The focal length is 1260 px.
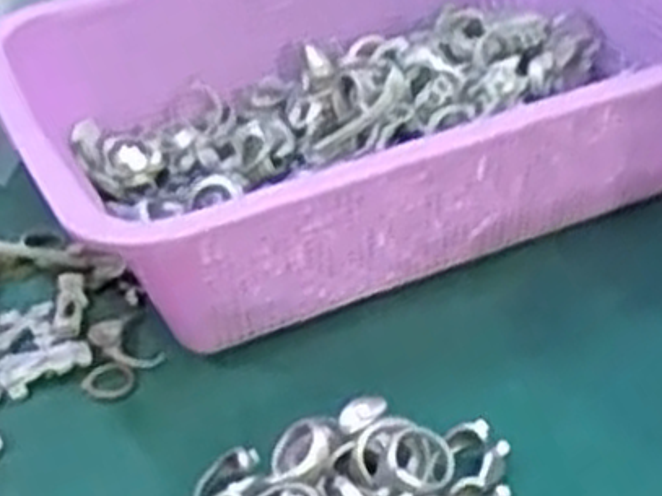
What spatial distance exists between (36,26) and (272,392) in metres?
0.227

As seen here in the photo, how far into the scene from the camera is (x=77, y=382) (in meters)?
0.495

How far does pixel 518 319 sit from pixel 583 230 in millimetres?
64

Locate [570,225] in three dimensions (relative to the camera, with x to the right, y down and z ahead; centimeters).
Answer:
(10.4, -1.0, 54.1)

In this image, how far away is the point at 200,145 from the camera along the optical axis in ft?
1.985

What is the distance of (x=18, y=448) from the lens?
47.3cm

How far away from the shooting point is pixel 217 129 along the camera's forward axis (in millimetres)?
614

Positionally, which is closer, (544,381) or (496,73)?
(544,381)

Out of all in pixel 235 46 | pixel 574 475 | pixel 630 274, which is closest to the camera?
pixel 574 475

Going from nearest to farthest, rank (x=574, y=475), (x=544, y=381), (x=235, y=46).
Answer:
(x=574, y=475) → (x=544, y=381) → (x=235, y=46)

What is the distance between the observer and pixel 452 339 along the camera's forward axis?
49.9 centimetres

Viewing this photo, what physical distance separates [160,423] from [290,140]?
16.2cm

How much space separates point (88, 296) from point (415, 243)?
0.466ft

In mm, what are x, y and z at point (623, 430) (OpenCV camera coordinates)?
(106, 66, 446)

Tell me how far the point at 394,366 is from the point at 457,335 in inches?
1.21

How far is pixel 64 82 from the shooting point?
25.04 inches

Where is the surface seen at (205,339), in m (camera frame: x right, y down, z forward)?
(-0.048, 0.035, 0.490)

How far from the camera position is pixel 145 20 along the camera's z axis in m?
0.621

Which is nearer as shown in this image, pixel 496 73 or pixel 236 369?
pixel 236 369

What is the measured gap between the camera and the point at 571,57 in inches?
22.59

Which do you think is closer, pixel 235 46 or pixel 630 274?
pixel 630 274

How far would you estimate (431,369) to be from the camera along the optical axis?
0.485 metres

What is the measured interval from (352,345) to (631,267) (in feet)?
0.415
